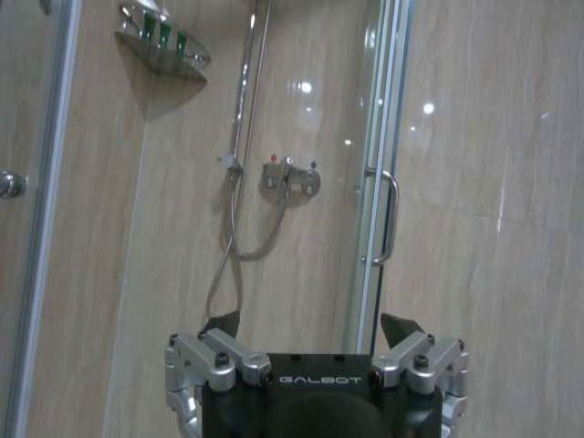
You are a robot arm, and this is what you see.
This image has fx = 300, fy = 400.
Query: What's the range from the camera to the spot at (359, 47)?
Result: 42.4 in
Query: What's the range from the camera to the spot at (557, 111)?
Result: 39.4 in
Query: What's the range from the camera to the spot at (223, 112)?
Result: 42.7 in
